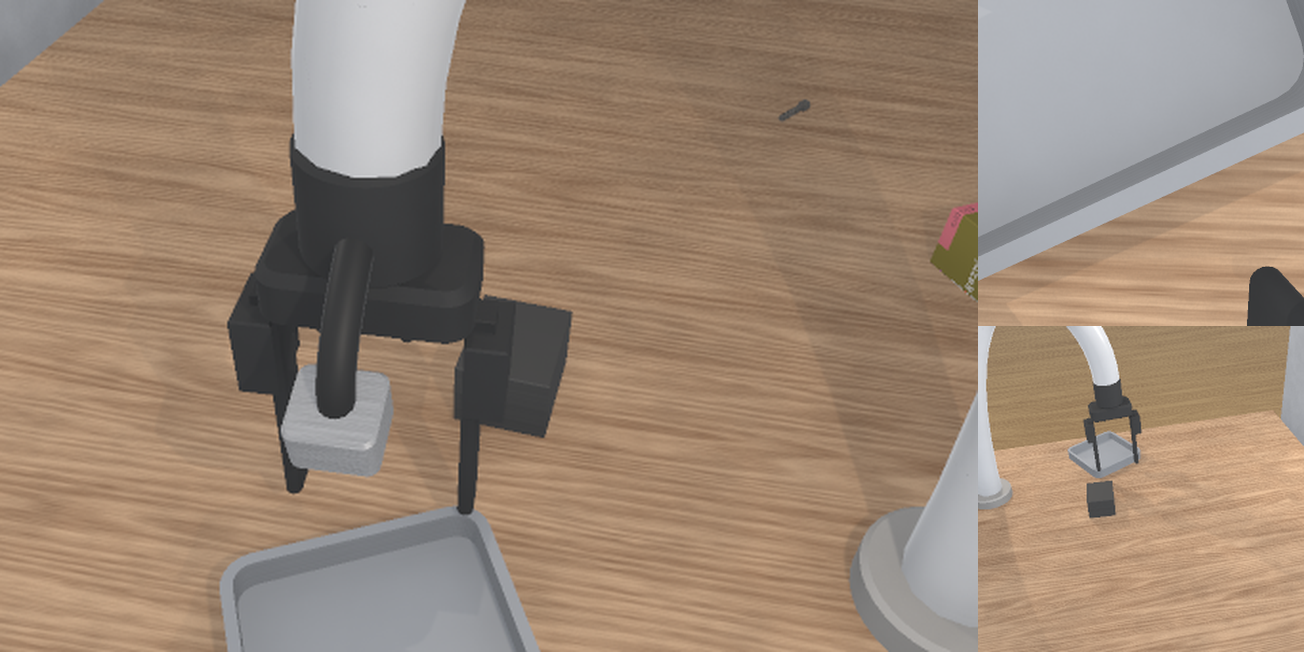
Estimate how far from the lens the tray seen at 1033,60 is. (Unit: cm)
12.0 centimeters
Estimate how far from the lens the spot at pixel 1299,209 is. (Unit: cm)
14.2 centimeters
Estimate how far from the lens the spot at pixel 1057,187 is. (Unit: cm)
12.8 centimeters
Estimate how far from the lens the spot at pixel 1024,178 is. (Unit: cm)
12.6 centimeters
